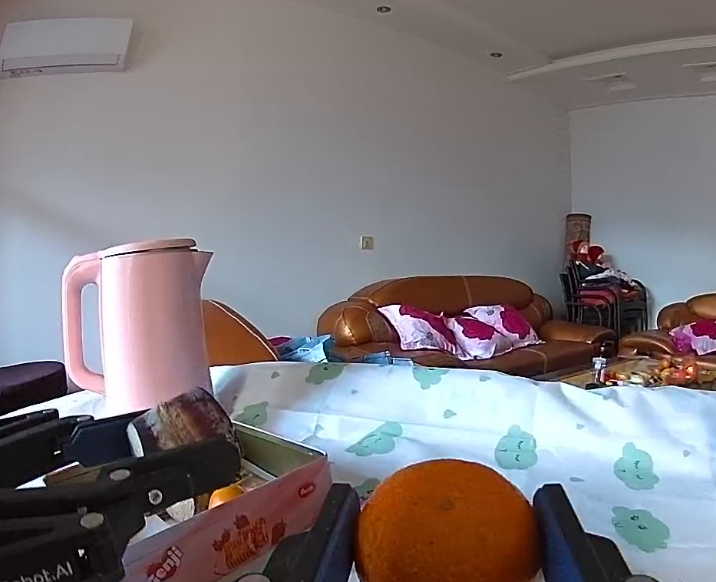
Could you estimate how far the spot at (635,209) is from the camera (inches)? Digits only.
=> 156.8
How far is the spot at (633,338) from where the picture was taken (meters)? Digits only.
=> 3.101
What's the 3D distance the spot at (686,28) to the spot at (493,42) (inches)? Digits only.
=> 62.6
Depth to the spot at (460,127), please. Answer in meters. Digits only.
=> 3.731
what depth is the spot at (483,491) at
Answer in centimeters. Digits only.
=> 9.8
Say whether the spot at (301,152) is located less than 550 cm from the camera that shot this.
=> Yes.
